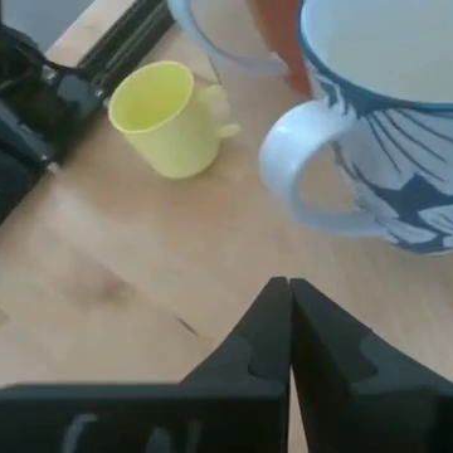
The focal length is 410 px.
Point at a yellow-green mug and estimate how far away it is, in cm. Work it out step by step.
Location: (159, 108)
Endpoints: (136, 72), (214, 158)
Span in pixels = √((214 - 136)² + (158 - 72)²) = 116 px
True span ≈ 11.1 cm
Depth = focal length × true span / span in pixels = 410 × 11.1 / 116 = 39.2 cm
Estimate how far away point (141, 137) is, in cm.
36.9
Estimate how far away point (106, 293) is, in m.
0.400
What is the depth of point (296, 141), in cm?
10.9
